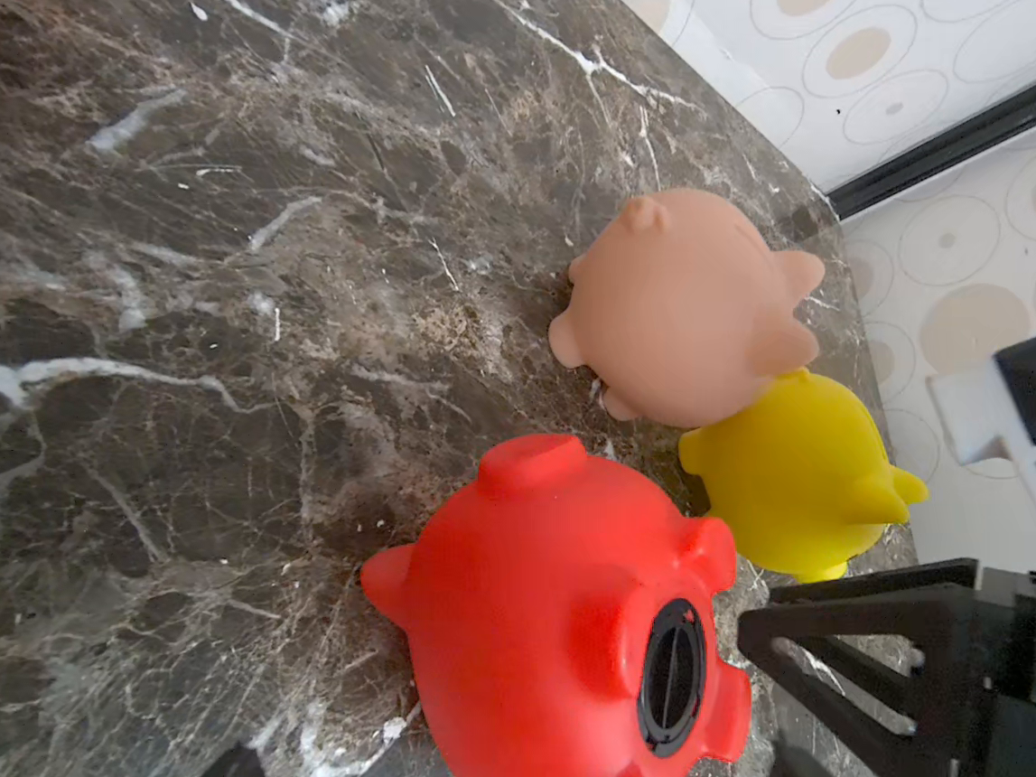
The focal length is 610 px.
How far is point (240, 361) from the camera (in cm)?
21.4
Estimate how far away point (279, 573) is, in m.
0.21
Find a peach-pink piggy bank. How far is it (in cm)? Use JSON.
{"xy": [679, 320], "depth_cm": 28.1}
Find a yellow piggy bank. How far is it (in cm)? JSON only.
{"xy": [806, 490], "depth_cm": 33.2}
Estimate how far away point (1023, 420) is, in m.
0.19
